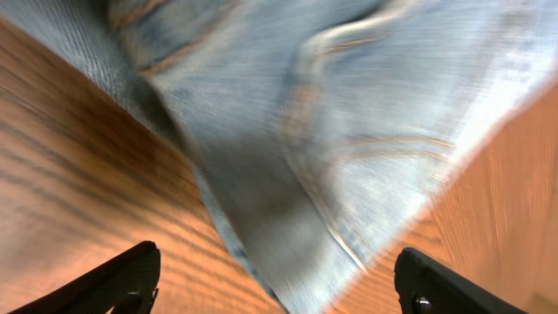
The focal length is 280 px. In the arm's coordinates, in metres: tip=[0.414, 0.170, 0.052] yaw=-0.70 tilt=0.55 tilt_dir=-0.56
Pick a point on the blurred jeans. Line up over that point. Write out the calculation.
Blurred jeans: at (331, 131)
Where the gripper would land: (216, 186)
Offset right in the image: about 0.071 m
Offset up in the image: about 0.019 m
Image right, in the arm's axes = (cos(yaw), sin(yaw)) = (cos(-0.70), sin(-0.70)) = (0.765, -0.644)
Image up, in the arm's axes = (-sin(yaw), cos(yaw)) = (0.644, 0.765)
Move = offset right * image right + offset up * image up = 0.071 * (0.765, -0.644) + 0.019 * (0.644, 0.765) = (0.067, -0.031) m
Target = tip + move = (0.414, 0.170) + (0.067, -0.031) = (0.481, 0.139) m
Length of the move = sqrt(0.067^2 + (-0.031)^2) = 0.074 m
Lined up before moving (within 0.02 m)? 0.074 >= 0.02, so no
